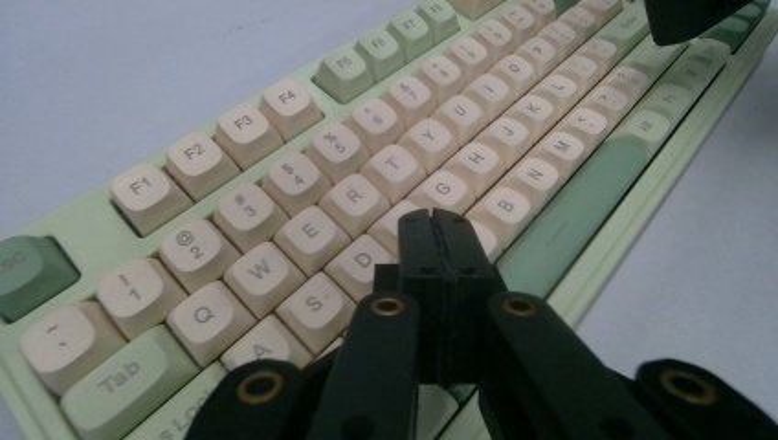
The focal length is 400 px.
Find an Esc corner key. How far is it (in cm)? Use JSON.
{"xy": [28, 275], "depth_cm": 10.6}
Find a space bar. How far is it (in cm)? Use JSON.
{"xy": [578, 211], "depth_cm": 13.5}
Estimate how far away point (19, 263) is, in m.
0.107
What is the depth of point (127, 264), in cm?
11.1
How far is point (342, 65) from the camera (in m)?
0.157
